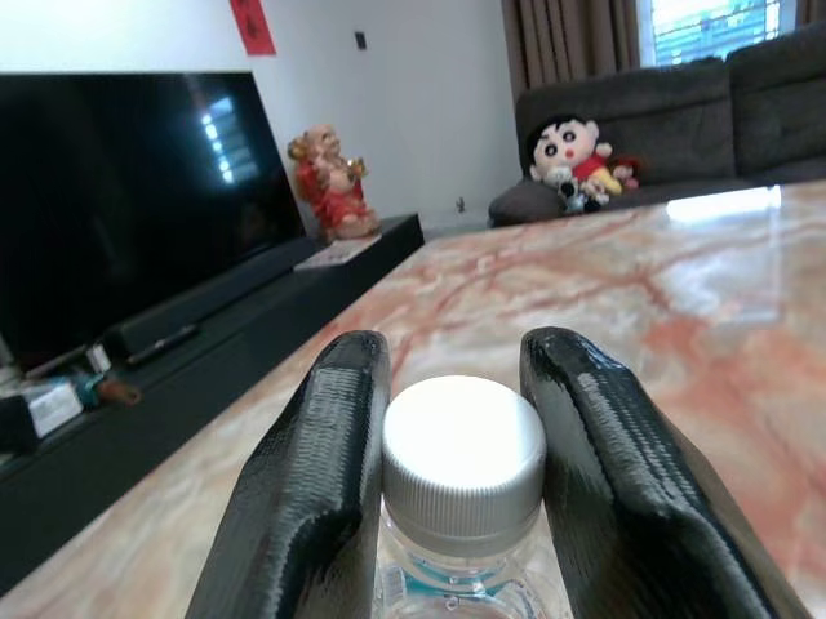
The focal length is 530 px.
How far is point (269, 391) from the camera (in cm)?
48.8
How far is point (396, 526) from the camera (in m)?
0.084
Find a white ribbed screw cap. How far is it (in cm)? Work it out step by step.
Position in the image: (462, 448)
Opposite edges: (464, 377), (464, 556)
Apparent size = 556 - 377 = 179 px
Real size: about 3.0 cm
Distance = focal length * real size / apparent size = 530 * 3.0 / 179 = 8.9 cm
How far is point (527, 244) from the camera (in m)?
0.717
